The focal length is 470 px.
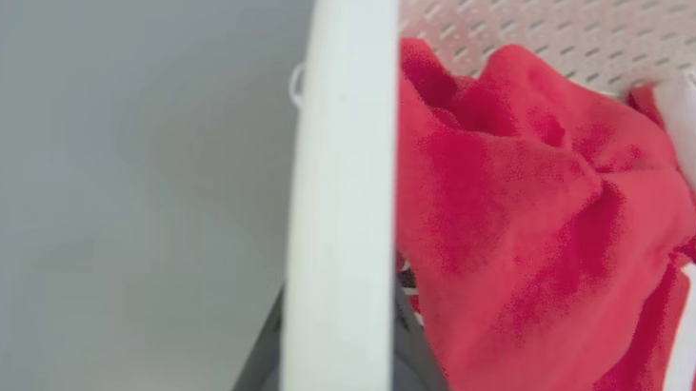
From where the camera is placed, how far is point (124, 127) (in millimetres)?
210

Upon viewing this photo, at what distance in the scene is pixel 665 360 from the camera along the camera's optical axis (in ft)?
0.460

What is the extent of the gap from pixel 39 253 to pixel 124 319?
0.047m

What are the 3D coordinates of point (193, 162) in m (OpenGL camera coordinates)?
(-0.071, 0.015, -0.213)

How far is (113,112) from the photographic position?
21.0 centimetres

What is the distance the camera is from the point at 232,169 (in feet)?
0.707

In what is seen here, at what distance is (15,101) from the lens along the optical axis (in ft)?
0.659

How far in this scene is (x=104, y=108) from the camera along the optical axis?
209mm

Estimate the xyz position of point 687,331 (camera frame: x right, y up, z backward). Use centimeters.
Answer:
(10.5, -4.2, -14.3)

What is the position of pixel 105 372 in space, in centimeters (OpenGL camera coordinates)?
(-10.6, -7.7, -19.1)

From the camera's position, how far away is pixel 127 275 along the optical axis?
0.654ft

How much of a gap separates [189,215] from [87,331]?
0.220 feet

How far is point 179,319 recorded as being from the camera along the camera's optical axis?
0.656ft

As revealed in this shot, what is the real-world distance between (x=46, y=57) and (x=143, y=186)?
0.073m

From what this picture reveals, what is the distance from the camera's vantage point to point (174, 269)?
0.204 m

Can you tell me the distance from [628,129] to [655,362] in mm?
72

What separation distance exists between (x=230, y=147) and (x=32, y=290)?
10.7cm
